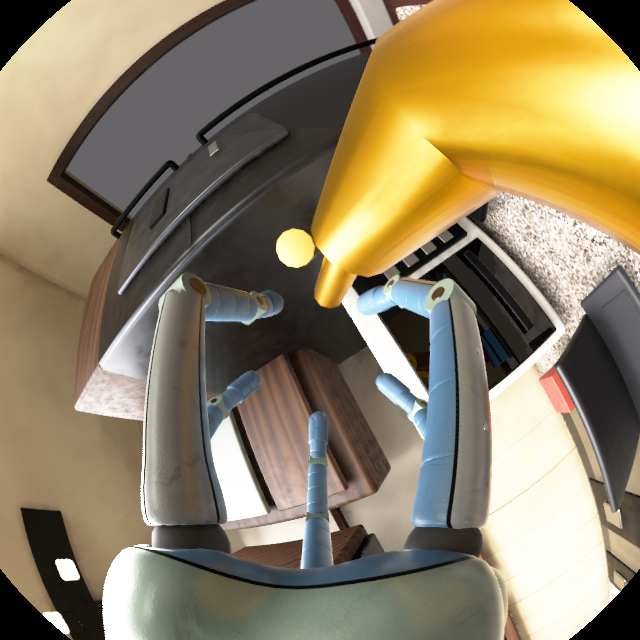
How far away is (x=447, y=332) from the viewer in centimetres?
5.9

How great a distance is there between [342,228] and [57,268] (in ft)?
6.999

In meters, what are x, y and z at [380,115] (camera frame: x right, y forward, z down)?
(0.026, 0.077, -0.088)

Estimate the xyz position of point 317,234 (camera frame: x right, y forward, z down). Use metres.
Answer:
(-0.002, 0.165, -0.060)

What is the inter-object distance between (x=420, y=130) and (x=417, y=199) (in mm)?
37

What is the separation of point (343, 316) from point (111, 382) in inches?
32.14

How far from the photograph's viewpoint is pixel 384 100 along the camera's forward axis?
2.76 inches

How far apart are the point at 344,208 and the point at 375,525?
4.586ft

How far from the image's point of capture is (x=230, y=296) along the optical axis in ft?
0.300

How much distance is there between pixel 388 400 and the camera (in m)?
1.145

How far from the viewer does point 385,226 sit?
0.126m

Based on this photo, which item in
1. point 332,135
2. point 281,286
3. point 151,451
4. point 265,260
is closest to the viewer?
point 151,451

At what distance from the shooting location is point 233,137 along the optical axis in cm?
50.7

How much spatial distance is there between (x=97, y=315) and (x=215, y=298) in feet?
3.014

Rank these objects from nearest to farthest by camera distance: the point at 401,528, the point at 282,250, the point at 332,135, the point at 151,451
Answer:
the point at 151,451 < the point at 282,250 < the point at 332,135 < the point at 401,528

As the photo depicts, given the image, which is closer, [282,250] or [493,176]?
[493,176]

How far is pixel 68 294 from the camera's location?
116.4cm

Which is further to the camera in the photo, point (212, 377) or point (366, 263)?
point (212, 377)

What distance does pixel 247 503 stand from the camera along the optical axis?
0.715 meters

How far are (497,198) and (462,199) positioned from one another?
0.477m

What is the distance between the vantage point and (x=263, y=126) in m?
0.446

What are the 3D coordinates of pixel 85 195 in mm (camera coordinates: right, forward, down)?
(-1357, 808, -720)

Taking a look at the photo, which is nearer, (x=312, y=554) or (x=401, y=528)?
(x=312, y=554)
